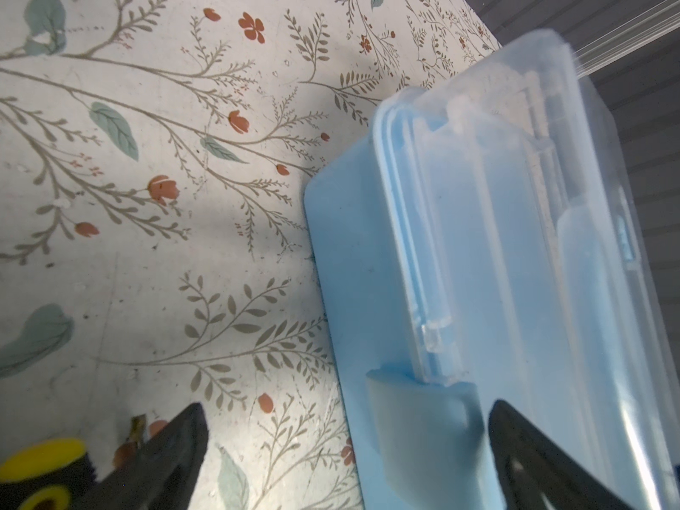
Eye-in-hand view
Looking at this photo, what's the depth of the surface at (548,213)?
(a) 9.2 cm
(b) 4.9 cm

a

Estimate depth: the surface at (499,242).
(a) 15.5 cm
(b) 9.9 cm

b

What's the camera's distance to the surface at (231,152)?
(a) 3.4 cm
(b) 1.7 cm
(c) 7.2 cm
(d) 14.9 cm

d

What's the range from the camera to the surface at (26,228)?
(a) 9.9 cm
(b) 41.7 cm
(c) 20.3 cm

a

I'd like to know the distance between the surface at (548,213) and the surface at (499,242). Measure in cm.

1.7 cm

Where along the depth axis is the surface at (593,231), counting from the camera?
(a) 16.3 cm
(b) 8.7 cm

b

